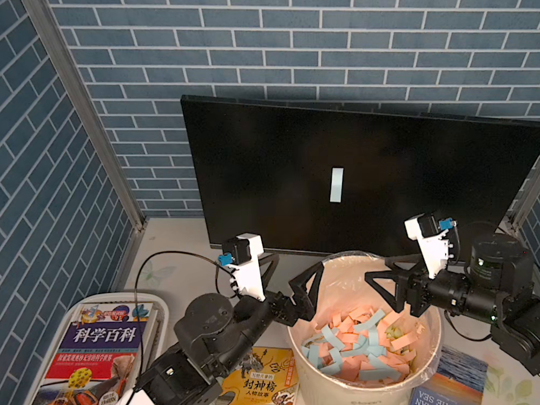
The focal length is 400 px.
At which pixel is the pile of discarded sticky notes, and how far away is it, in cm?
(362, 345), 80.4 cm
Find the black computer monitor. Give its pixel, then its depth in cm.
(314, 178), 74.5 cm
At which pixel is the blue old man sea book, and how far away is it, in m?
(446, 402), 0.862 m
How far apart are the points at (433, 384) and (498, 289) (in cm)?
45.0
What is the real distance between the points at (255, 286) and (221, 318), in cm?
9.4
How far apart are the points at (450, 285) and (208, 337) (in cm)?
33.5
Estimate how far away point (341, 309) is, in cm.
87.6
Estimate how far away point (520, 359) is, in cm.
48.2
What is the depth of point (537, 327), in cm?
47.5
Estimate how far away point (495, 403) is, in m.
0.881
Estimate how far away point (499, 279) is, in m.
0.494
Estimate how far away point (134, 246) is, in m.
1.222
